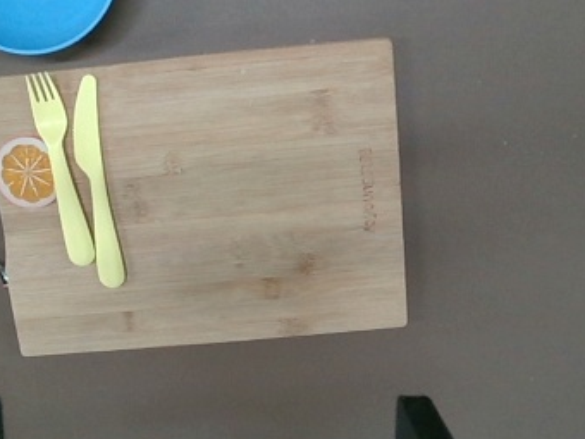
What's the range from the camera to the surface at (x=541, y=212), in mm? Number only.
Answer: 564
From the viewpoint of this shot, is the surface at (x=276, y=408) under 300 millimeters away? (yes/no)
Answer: no
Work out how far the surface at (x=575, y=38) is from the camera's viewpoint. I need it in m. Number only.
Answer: 0.525
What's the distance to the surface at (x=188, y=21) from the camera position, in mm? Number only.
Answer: 507
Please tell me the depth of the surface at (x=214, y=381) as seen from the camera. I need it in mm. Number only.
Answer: 595
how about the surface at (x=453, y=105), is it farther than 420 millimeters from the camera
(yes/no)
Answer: yes
